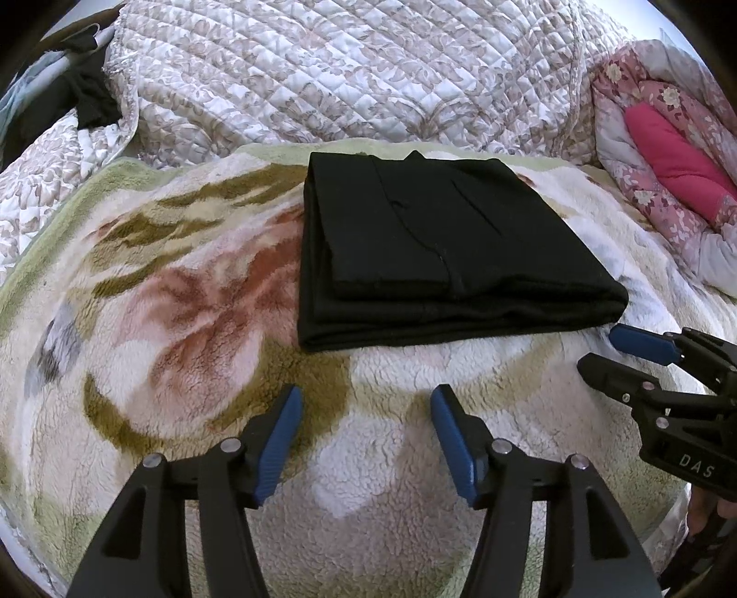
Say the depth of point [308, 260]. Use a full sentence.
The distance between the lens and point [308, 260] is 0.157 m.
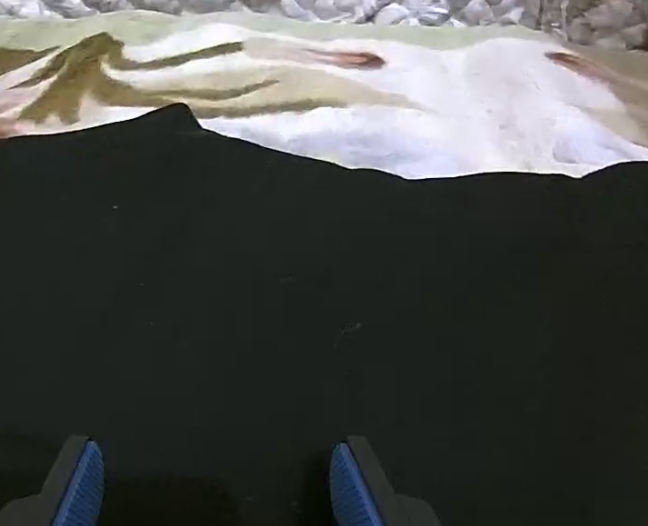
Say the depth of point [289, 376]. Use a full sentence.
The distance between the lens and point [289, 376] is 0.147 m.
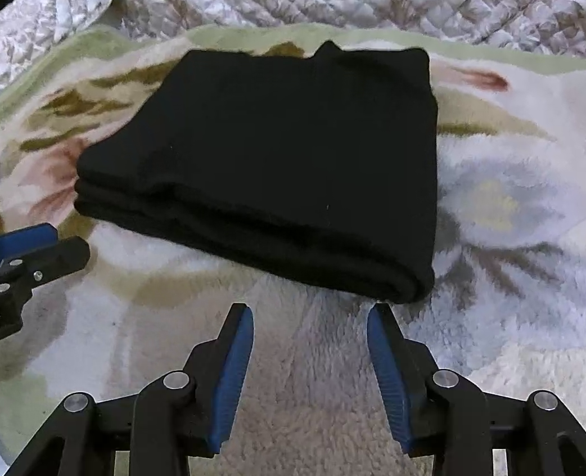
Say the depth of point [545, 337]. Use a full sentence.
The distance between the lens and point [545, 337] is 0.110 m.
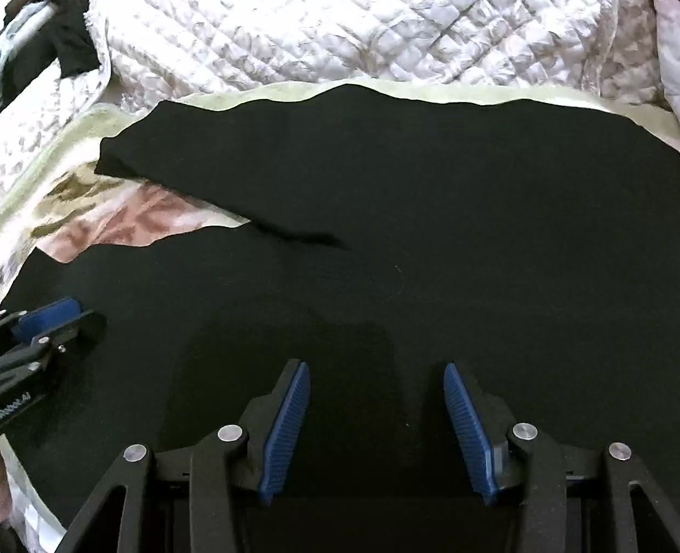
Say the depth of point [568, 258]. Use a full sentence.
The distance between the lens and point [568, 258] is 0.133 m.
